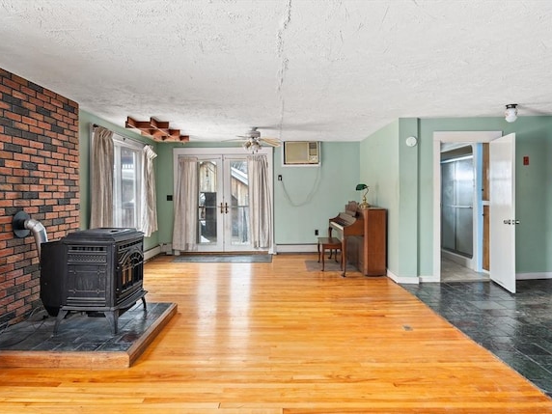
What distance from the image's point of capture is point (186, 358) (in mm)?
2461

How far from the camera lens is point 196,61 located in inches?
101

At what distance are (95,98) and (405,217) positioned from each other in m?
4.00

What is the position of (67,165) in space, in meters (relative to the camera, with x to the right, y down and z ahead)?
(-2.24, -0.45, 3.61)

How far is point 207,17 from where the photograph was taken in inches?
76.6

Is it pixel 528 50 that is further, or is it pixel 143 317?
pixel 143 317

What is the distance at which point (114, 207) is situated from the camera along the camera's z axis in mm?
4933

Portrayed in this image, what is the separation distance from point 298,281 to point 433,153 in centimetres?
252

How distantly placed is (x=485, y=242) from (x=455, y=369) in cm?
345

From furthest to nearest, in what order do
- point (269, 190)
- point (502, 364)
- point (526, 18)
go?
1. point (269, 190)
2. point (502, 364)
3. point (526, 18)

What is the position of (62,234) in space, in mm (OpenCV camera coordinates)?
(-2242, 294, 3534)

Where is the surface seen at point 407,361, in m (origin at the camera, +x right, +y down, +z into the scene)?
(0.95, 1.11, 2.37)

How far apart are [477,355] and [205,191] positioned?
5465 mm

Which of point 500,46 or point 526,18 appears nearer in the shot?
point 526,18

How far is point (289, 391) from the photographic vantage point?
6.67 ft

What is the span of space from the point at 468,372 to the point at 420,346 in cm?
41

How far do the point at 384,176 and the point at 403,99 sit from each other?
1.65 meters

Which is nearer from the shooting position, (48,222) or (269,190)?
(48,222)

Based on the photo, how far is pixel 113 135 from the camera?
16.0 ft

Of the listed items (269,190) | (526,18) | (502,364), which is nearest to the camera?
(526,18)

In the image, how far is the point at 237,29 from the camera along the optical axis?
6.82ft

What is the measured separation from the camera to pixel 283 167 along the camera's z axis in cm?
672

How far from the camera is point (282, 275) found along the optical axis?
4933mm
